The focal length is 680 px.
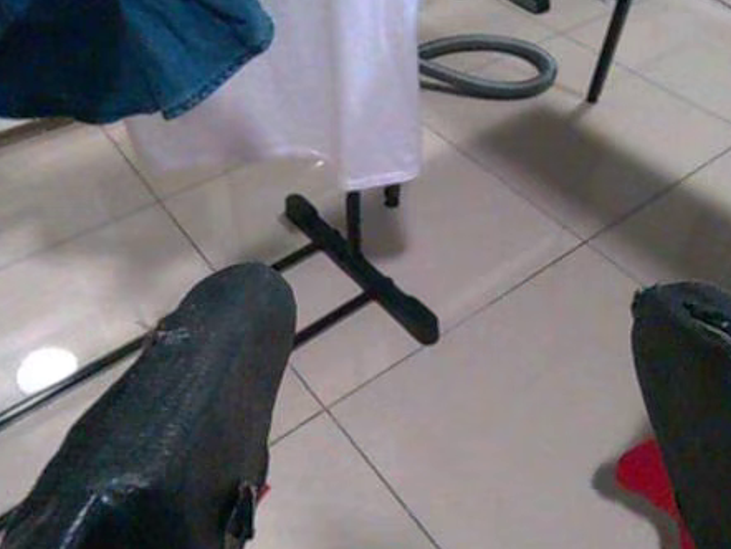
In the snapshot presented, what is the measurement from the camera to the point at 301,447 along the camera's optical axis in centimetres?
87.9

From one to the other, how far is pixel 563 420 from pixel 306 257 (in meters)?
0.460

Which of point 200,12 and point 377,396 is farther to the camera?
point 377,396

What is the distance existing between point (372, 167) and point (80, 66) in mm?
323

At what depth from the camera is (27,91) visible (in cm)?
56.5

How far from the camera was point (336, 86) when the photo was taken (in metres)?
0.705

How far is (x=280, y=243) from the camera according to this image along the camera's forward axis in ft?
3.579

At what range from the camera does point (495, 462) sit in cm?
85.2

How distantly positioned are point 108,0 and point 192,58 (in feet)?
0.237

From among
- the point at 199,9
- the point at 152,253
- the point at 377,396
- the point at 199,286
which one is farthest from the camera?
the point at 152,253

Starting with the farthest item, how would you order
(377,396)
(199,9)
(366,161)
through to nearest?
(377,396) → (366,161) → (199,9)

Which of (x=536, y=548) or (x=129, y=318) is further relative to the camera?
(x=129, y=318)

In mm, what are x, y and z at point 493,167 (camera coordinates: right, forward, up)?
(233, 1208, 194)

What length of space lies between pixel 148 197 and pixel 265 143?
1.490 feet

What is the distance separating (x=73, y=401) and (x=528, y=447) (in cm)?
60.0

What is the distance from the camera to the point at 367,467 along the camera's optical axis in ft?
2.814

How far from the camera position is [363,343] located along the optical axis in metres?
0.973

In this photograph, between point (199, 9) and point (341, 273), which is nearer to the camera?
point (199, 9)

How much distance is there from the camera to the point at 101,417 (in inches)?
2.62

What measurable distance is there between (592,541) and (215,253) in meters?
0.678

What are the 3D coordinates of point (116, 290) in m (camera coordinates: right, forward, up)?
(-0.371, 1.036, -0.023)

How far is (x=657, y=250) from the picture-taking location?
1066mm

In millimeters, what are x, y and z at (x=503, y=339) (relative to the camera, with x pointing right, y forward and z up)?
(200, 967, -94)
